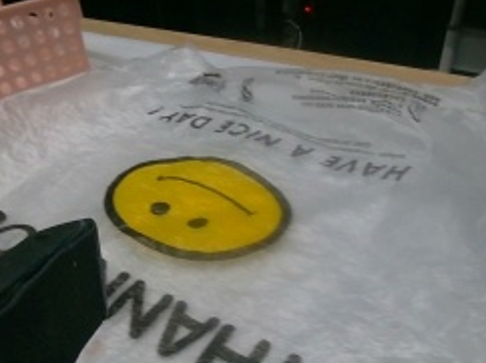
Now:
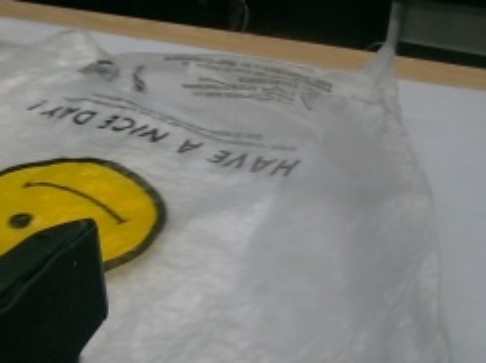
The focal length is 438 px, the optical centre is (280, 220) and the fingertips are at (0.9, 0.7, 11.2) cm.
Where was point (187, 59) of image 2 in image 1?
[298, 73]
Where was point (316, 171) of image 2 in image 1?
[428, 176]
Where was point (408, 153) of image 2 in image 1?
out of view
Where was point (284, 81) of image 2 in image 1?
[392, 94]
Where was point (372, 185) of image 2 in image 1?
out of view
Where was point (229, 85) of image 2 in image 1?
[340, 97]
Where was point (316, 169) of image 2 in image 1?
[428, 174]
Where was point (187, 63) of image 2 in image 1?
[299, 76]
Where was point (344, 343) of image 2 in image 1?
[485, 325]
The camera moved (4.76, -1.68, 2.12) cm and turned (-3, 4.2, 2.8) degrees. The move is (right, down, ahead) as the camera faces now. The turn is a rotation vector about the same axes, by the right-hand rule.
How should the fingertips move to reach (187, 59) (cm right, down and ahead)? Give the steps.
Same point in image 1: (298, 73)
Lens distortion: small
Without the rotation = (298, 73) rotated by (3, -4.2, -2.8) degrees = (258, 47)
Parallax in x = 258 - 187 = 71 px
Pixels from centre = 258 - 280 = -22 px
Depth = (focal length × move right - pixels from centre × move ahead) / parallax = (438 × 4.76 - (-22) × 2.12) / 71 = (2084.88 - (-46.64)) / 71 = 2131.52 / 71 = 30.0 cm
Right of the camera = (x - centre x) × depth / focal length = (187 - 280) × 30.0 / 438 = -6.4 cm
Down from the camera = (y - centre y) × depth / focal length = (59 - 220) × 30.0 / 438 = -11.0 cm
From the fingertips = (right, down, depth) - fingertips = (-6.4, -11.0, 30.0) - (0.9, 0.7, 11.2) = (-7.3, -11.7, 18.8) cm
Is that point where the fingertips would close? no
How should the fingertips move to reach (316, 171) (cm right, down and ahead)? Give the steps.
Same point in image 1: (428, 176)
Lens distortion: small
Without the rotation = (428, 176) rotated by (3, -4.2, -2.8) degrees = (391, 148)
Parallax in x = 391 - 316 = 75 px
Pixels from centre = 391 - 280 = 111 px
Depth = (focal length × move right - pixels from centre × move ahead) / parallax = (438 × 4.76 - 111 × 2.12) / 75 = (2084.88 - 235.32) / 75 = 1849.56 / 75 = 24.7 cm
Right of the camera = (x - centre x) × depth / focal length = (316 - 280) × 24.7 / 438 = 2.0 cm
Down from the camera = (y - centre y) × depth / focal length = (171 - 220) × 24.7 / 438 = -2.8 cm
From the fingertips = (right, down, depth) - fingertips = (2.0, -2.8, 24.7) - (0.9, 0.7, 11.2) = (1.1, -3.5, 13.5) cm
Is that point where the fingertips would close? no
